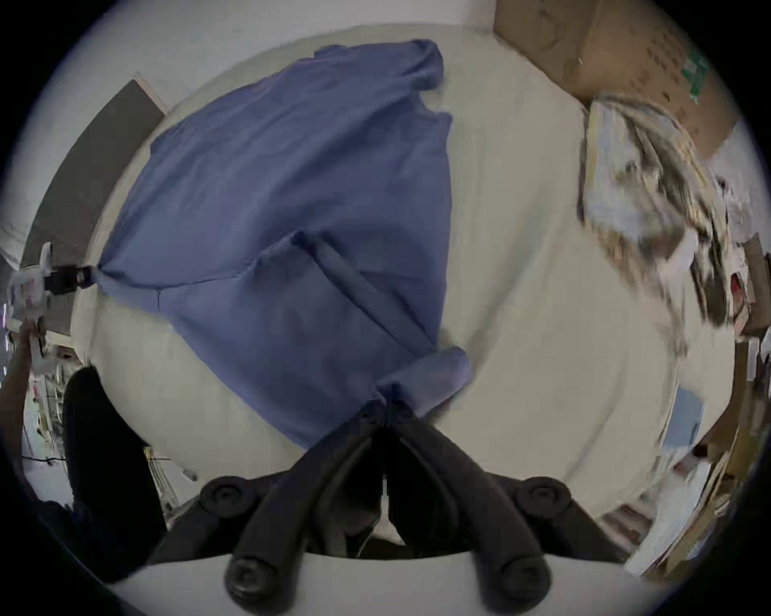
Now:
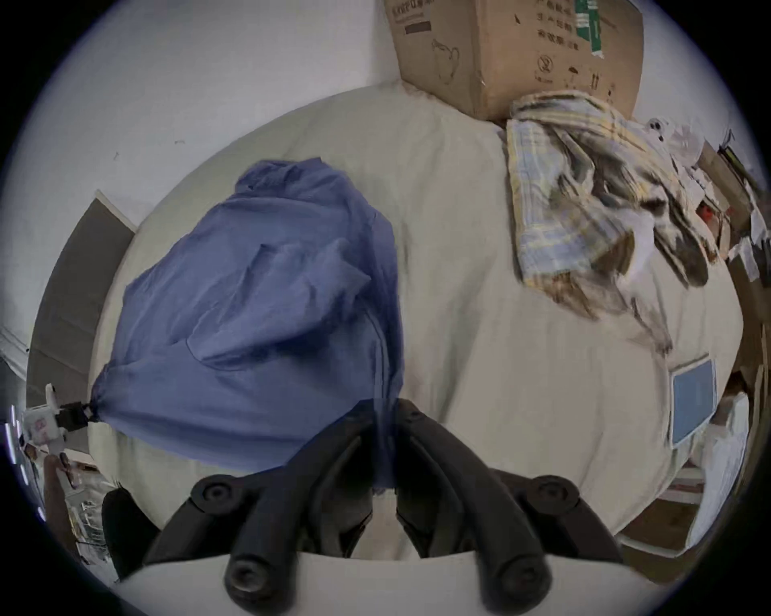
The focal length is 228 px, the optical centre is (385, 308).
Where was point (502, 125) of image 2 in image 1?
[587, 105]
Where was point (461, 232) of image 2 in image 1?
[537, 159]
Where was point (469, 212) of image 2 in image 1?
[546, 149]
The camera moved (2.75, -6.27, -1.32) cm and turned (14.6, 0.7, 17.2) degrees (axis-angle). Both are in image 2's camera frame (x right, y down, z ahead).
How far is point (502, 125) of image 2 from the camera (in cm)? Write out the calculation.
Match in image 1: (587, 105)
Lens distortion: too large to triangulate
Depth ≈ 31.0 cm
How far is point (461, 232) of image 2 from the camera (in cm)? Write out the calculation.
Match in image 1: (537, 159)
Lens distortion: too large to triangulate
Depth ≈ 21.0 cm
